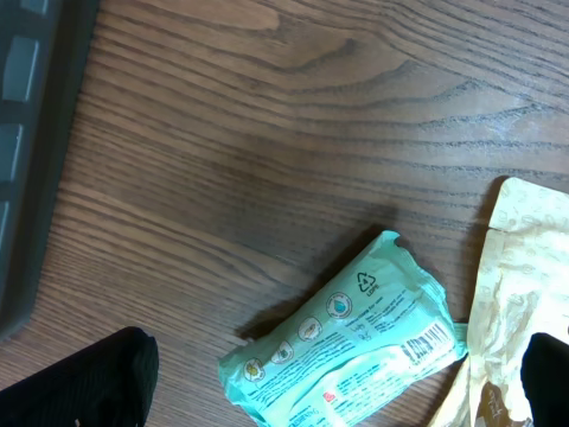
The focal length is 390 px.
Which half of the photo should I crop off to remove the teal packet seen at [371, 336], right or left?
Right.
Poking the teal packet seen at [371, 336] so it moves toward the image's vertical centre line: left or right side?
Right.
